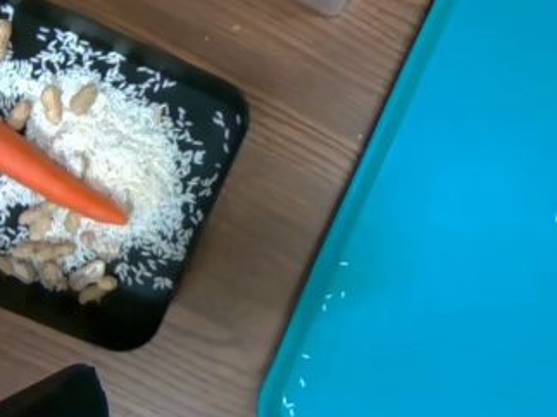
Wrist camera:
1. depth from camera for the surface at (209, 118)
[inches]
16.0 inches
2. Please tell me the depth of the carrot at (26, 162) as seen from the camera. [inches]
15.2 inches
3. How far into the scene is the surface at (4, 116), counting from the camera in inches?
16.2 inches
4. I want to know how far the surface at (499, 14) is from the camera. [inches]
15.4 inches
5. Let me know the depth of the surface at (140, 111). [inches]
16.0 inches
6. how far away is the surface at (456, 176) from the camera in this shot
[inches]
15.7 inches
7. Distance, the surface at (556, 302) to the surface at (552, 85) in inches?
6.5 inches
